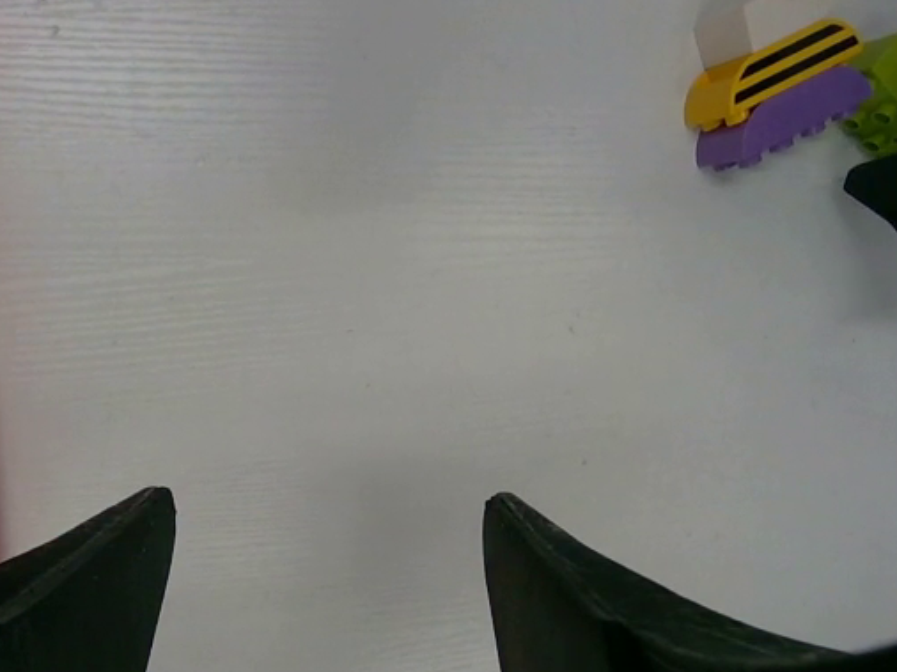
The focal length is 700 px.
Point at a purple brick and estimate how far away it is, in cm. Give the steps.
Position in the image: (835, 94)
Edge pixels: (771, 98), (793, 143)
Apparent size = sqrt((793 - 771)^2 + (143 - 98)^2) = 50 px
Real size: about 2.1 cm
Distance = focal length * real size / apparent size = 700 * 2.1 / 50 = 29.4 cm
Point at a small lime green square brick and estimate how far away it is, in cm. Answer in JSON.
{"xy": [885, 123], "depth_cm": 30.2}
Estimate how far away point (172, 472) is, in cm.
31.5
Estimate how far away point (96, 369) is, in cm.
29.8
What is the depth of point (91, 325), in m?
0.29
